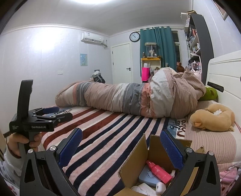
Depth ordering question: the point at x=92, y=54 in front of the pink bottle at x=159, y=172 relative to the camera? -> Nope.
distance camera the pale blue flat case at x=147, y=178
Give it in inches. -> 8.7in.
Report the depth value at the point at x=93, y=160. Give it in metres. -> 0.345m.
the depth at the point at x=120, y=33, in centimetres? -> 293.4cm.
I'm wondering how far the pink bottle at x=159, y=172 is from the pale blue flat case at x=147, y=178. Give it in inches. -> 1.8in.
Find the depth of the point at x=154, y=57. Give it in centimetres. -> 243.5cm.
